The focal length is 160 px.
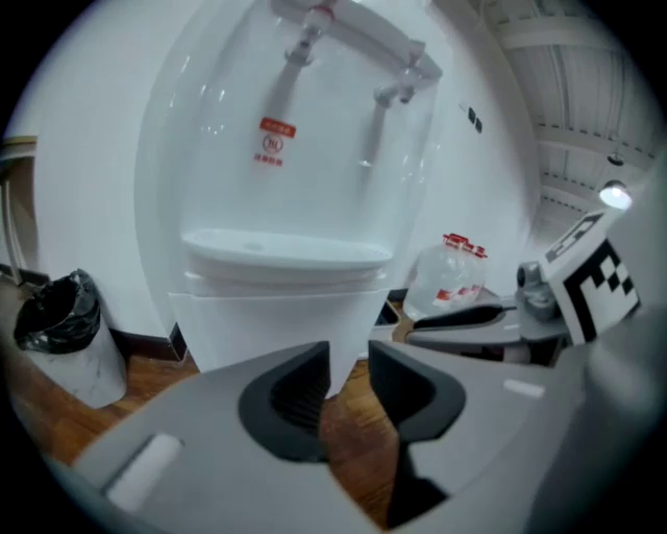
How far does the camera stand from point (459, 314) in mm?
139

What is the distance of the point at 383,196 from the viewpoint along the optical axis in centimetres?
19.3

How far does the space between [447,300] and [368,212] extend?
79.3cm

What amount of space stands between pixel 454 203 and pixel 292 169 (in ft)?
3.534

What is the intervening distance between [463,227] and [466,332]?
1236 mm

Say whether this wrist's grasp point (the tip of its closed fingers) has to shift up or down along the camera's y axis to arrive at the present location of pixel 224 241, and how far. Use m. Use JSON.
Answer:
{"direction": "up", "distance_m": 0.073}

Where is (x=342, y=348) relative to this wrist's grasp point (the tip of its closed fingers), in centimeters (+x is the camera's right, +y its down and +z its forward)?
(0.3, 10.2, 15.6)

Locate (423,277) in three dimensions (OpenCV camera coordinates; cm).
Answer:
(48.0, 7.6, 79.6)

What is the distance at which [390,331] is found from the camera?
1.558 feet

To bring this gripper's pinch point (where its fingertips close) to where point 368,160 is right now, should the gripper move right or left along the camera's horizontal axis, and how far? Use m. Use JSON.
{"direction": "right", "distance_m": 0.030}

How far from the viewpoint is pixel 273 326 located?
179 millimetres

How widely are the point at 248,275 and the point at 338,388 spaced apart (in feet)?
1.293

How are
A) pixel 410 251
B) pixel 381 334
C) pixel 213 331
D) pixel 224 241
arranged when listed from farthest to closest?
pixel 410 251 > pixel 381 334 > pixel 213 331 > pixel 224 241

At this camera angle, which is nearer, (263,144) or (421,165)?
(263,144)

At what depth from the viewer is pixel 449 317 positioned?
14.1 centimetres

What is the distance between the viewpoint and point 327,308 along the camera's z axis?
8.03 inches

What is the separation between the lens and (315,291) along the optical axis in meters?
0.181

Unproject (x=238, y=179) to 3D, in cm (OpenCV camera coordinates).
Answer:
(-9.2, -7.9, 12.2)

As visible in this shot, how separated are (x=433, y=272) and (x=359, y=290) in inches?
28.32

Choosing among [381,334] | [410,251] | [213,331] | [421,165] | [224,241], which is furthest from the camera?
[410,251]

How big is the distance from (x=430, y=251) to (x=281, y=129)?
2.922 feet

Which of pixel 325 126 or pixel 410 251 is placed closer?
pixel 325 126

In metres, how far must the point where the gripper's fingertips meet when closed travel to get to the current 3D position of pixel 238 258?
0.101

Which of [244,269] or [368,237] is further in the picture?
[368,237]

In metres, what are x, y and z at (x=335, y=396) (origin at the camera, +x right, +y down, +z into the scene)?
(-0.004, 0.383, 0.372)

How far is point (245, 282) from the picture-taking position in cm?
13.6

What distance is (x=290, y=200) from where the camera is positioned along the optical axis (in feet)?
0.506
